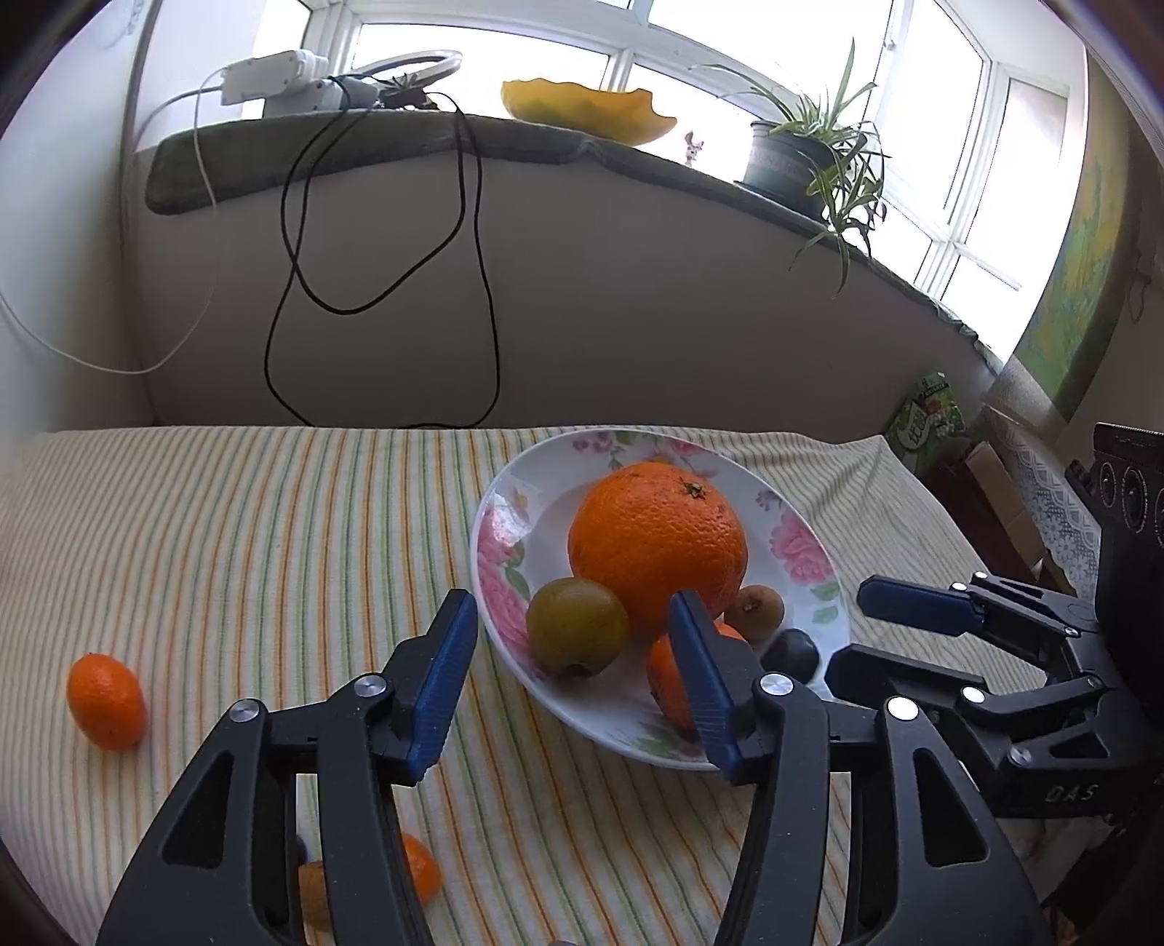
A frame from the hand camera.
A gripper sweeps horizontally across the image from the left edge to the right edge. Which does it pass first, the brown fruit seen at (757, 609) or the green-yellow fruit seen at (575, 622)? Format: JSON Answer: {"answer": "the green-yellow fruit"}
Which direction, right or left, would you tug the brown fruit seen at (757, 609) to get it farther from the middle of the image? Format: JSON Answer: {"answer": "right"}
